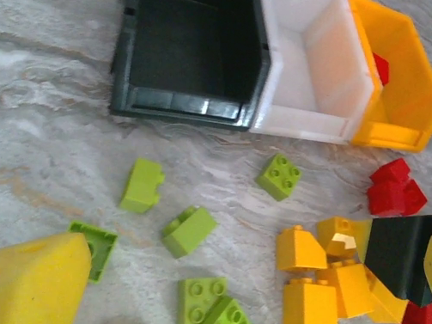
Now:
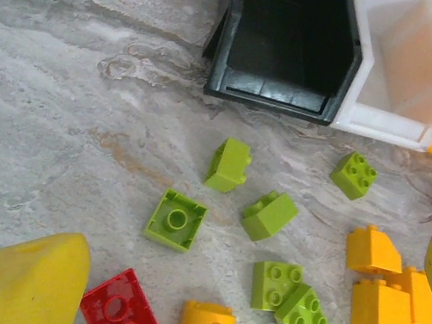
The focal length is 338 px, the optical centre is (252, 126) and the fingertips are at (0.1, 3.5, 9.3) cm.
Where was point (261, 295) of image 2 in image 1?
[183, 314]
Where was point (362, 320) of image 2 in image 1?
[291, 319]
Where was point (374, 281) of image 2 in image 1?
[300, 280]
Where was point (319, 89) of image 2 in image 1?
[234, 96]
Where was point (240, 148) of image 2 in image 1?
[150, 168]
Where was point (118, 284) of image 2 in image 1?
out of view
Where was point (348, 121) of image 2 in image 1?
[267, 124]
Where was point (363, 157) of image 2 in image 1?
[287, 157]
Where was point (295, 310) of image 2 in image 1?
out of view
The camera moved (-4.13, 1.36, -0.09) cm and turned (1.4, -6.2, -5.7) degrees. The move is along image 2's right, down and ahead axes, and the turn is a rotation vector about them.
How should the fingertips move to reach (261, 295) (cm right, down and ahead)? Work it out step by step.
Match in image 1: (183, 314)
Lens distortion: small
Corrected for the turn = (183, 314) rotated by (-1.4, 6.2, 5.7) degrees = (201, 315)
Parallax in x = 201 − 261 = -60 px
Pixels from centre = 201 − 252 = -51 px
Depth = (focal length × move right − pixels from centre × move ahead) / parallax = (338 × (-4.13) − (-51) × (-0.09)) / (-60) = (-1395.94 − 4.59) / (-60) = -1400.53 / (-60) = 23.3 cm
Right of the camera ≈ 0.6 cm
Down from the camera ≈ 11.8 cm
Offset = (right, down, depth) − fingertips = (0.6, 11.8, 23.3) − (0.1, 3.5, 9.3) = (0.5, 8.3, 14.0) cm
Between the fingers? no
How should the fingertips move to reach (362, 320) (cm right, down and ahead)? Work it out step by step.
Match in image 1: (291, 319)
Lens distortion: small
Corrected for the turn = (291, 319) rotated by (-1.4, 6.2, 5.7) degrees = (309, 338)
Parallax in x = 309 − 362 = -53 px
Pixels from centre = 309 − 252 = 57 px
Depth = (focal length × move right − pixels from centre × move ahead) / parallax = (338 × (-4.13) − 57 × (-0.09)) / (-53) = (-1395.94 − (-5.13)) / (-53) = -1390.81 / (-53) = 26.2 cm
Right of the camera ≈ 8.6 cm
Down from the camera ≈ 15.2 cm
Offset = (right, down, depth) − fingertips = (8.6, 15.2, 26.2) − (0.1, 3.5, 9.3) = (8.5, 11.7, 16.9) cm
Between the fingers? no
